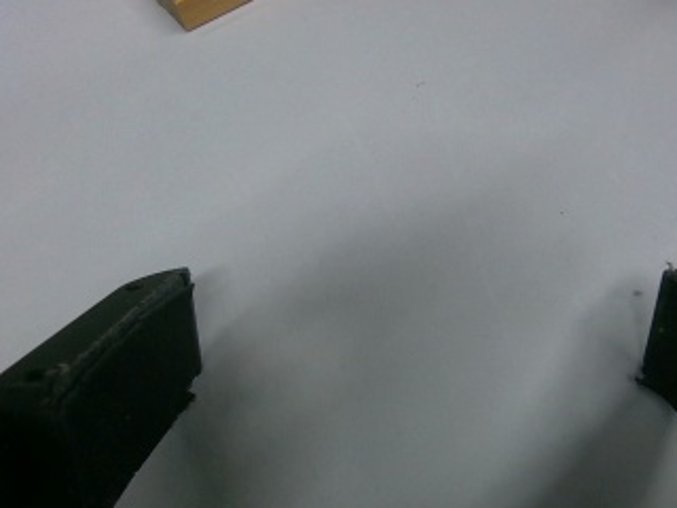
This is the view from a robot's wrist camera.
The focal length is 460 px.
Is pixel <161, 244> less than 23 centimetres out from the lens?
yes
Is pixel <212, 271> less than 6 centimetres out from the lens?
no
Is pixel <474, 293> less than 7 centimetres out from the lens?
no
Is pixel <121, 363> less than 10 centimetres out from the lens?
yes
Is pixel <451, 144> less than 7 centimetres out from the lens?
no
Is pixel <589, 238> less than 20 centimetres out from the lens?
yes
